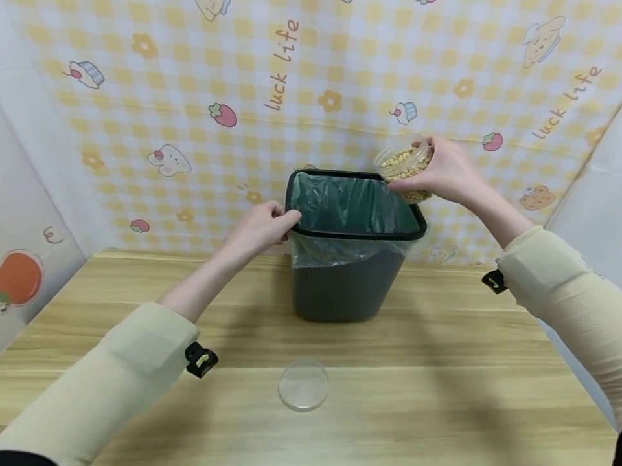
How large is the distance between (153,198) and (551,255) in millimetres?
677

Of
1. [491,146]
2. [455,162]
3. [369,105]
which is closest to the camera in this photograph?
[455,162]

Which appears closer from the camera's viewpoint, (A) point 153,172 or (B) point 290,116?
(B) point 290,116

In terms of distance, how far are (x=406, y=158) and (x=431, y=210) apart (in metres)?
0.25

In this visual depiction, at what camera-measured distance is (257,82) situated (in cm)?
49.2

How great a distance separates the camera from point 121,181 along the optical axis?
2.047ft

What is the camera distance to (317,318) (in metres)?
0.59

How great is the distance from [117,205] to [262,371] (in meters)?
0.47

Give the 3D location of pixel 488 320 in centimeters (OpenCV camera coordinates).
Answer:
(38.4, 21.2, 61.6)

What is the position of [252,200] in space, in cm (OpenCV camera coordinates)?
(-12.1, -7.7, 65.4)

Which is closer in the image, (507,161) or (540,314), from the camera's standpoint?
(540,314)

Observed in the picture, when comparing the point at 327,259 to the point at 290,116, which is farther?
the point at 290,116

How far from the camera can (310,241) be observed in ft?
1.42

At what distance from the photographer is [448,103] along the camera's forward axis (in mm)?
512

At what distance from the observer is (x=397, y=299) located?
2.128 feet

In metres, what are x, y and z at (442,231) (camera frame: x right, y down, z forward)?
(0.315, -0.005, 0.693)

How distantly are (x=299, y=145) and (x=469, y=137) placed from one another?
323 millimetres

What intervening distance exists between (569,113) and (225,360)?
2.566ft

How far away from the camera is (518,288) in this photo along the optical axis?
305 mm

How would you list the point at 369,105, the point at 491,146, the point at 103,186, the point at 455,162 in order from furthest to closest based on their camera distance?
the point at 103,186 > the point at 491,146 > the point at 369,105 > the point at 455,162

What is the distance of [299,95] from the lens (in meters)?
0.51

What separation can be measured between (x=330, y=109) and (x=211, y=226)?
38.2 cm

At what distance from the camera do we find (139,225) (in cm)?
69.5
